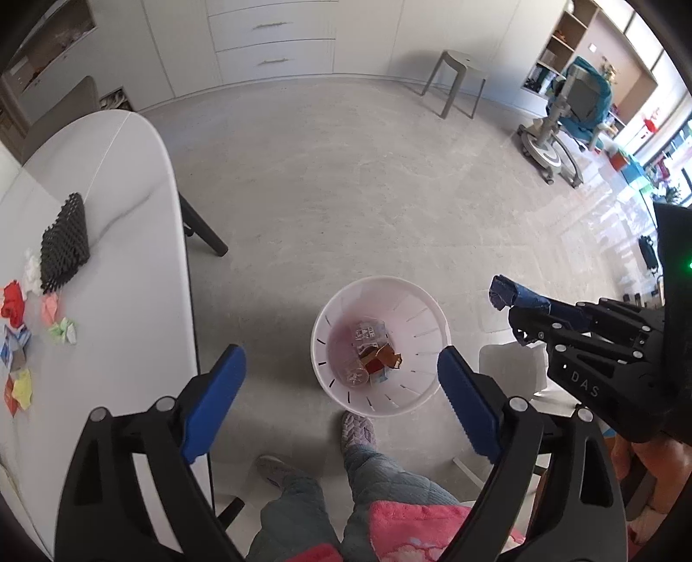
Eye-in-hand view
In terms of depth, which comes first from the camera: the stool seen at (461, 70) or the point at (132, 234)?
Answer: It looks like the point at (132, 234) is nearer.
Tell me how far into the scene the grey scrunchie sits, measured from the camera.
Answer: I can't spot any grey scrunchie.
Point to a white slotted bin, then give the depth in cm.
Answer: (421, 322), 52.5 centimeters
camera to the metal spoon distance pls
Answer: I can't spot any metal spoon.
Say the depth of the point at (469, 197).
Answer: It's 122.1 centimeters away.
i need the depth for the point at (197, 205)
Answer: Around 110.4 centimeters.
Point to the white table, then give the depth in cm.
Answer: (129, 259), 23.2 centimeters
